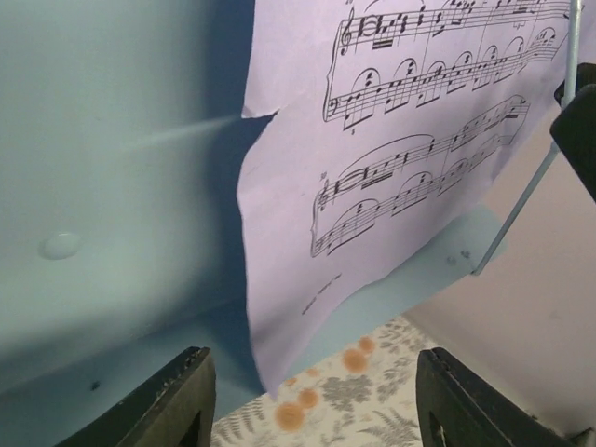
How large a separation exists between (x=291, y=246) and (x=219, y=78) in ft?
0.163

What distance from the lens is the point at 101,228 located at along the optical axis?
93 millimetres

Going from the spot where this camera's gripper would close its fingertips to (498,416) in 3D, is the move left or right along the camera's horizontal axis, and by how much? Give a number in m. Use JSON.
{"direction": "right", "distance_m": 0.025}

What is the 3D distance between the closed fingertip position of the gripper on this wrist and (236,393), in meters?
0.042

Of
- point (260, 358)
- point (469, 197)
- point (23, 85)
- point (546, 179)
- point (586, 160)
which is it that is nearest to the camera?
point (23, 85)

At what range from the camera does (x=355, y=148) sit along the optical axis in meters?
0.118

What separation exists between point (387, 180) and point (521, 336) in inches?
26.24

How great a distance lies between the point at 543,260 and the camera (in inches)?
23.58

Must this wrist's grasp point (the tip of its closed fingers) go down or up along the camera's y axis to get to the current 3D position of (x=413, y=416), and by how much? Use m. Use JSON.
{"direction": "down", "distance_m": 0.261}

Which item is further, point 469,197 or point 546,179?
point 546,179

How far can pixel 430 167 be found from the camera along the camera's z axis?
156 millimetres

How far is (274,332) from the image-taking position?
0.416 ft

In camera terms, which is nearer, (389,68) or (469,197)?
(389,68)

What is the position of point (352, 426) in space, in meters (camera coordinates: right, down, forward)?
(0.079, 0.293, 0.578)

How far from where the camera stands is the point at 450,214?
20.2 centimetres

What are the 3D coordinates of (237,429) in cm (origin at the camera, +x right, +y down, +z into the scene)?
(-8.1, 27.9, 54.6)

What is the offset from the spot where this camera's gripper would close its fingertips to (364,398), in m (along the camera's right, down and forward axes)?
(0.098, 0.234, 0.519)

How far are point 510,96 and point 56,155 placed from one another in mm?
168

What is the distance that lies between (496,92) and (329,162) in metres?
0.089

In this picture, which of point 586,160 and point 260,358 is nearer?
point 586,160

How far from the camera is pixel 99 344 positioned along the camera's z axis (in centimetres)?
11.3

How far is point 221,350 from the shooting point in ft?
0.421

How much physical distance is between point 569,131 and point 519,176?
53.7 centimetres

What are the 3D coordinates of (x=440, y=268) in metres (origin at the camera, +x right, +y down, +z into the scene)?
(0.070, 0.022, 0.196)

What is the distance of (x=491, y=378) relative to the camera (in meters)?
0.712

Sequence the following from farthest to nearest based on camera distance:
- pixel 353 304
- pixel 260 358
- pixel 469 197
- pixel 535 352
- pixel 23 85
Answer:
pixel 535 352 → pixel 469 197 → pixel 353 304 → pixel 260 358 → pixel 23 85

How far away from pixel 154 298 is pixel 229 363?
0.107 feet
